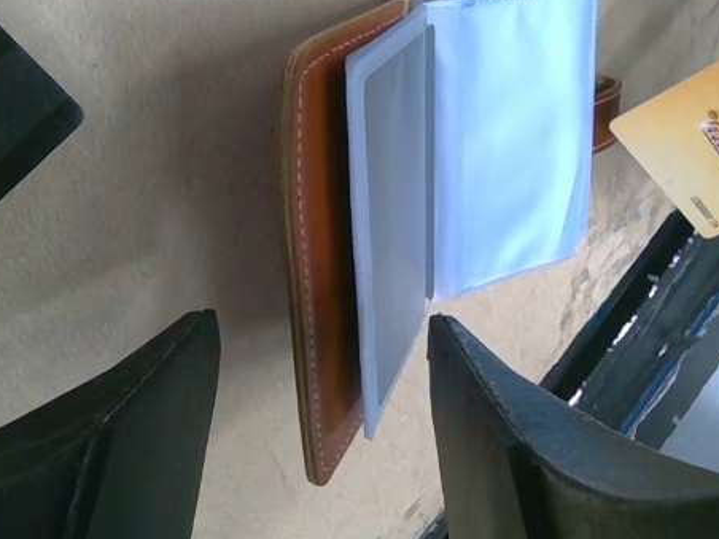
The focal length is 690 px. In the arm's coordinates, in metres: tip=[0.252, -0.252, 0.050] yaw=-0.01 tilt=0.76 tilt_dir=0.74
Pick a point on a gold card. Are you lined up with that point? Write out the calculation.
Gold card: at (686, 132)
Where the gripper would land if lowered straight down: (314, 321)
Error right in the image ≈ 0.146 m
Error up in the image ≈ 0.022 m
Image right, in the arm's axes = (cos(yaw), sin(yaw)) = (cos(-0.01), sin(-0.01)) = (1.000, -0.010)
Image up, in the arm's axes = (-sin(yaw), cos(yaw)) = (0.010, 1.000)
Move = error right × image right + error up × image up = 0.146 × (1.000, -0.010) + 0.022 × (0.010, 1.000) = (0.146, 0.021) m
New position = tip + move = (0.252, -0.252) + (0.146, 0.021) = (0.398, -0.231) m
Distance to move = √(0.146² + 0.021²) = 0.148 m
Lined up (within 0.02 m)? 0.148 ≥ 0.02, so no
